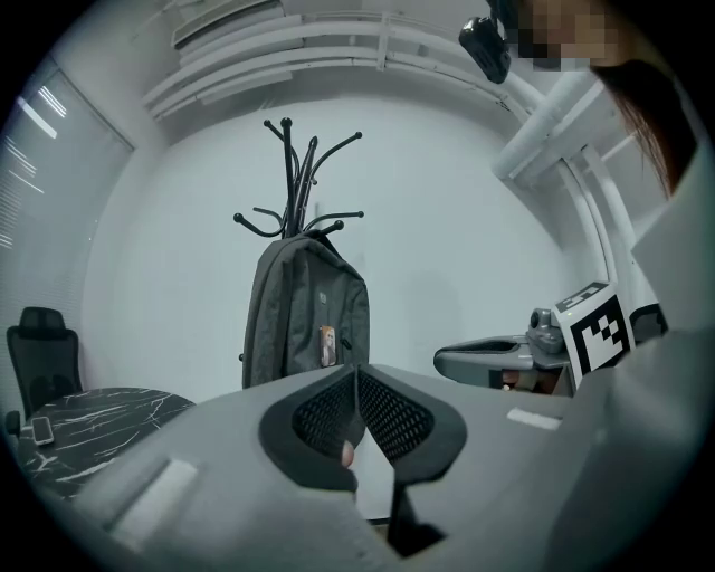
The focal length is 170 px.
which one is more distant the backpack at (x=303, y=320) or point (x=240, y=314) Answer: Point (x=240, y=314)
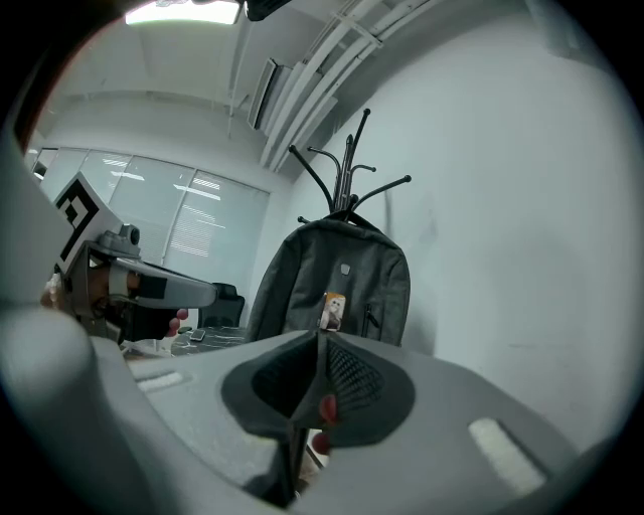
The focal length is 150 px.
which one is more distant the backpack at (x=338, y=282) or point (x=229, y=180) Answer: Point (x=229, y=180)
